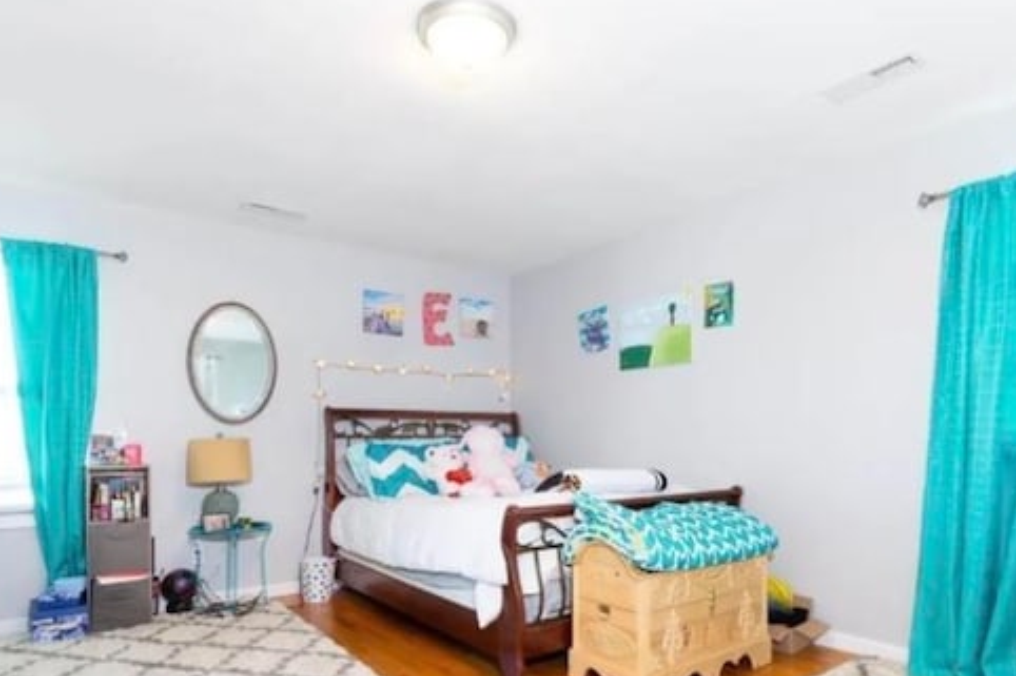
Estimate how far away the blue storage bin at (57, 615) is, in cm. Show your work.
Opposite edges: (28, 617), (88, 617)
Real span ≈ 29.8 cm
Span in pixels = 88 - 28 = 60 px
Focal length ≈ 680 px
Depth = focal length × real span / span in pixels = 680 × 29.8 / 60 = 337.7 cm
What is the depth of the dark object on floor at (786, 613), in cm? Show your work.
Opposite edges: (767, 613), (808, 617)
Real span ≈ 19.7 cm
Span in pixels = √((808 - 767)² + (617 - 613)²) = 41 px
Depth = focal length × real span / span in pixels = 680 × 19.7 / 41 = 326.7 cm
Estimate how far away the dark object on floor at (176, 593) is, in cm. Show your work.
Opposite edges: (178, 568), (178, 613)
Real span ≈ 25.7 cm
Span in pixels = 613 - 568 = 45 px
Depth = focal length × real span / span in pixels = 680 × 25.7 / 45 = 388.4 cm
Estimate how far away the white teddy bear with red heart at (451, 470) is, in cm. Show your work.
Opposite edges: (449, 444), (449, 496)
Real span ≈ 32.3 cm
Span in pixels = 496 - 444 = 52 px
Depth = focal length × real span / span in pixels = 680 × 32.3 / 52 = 422.4 cm
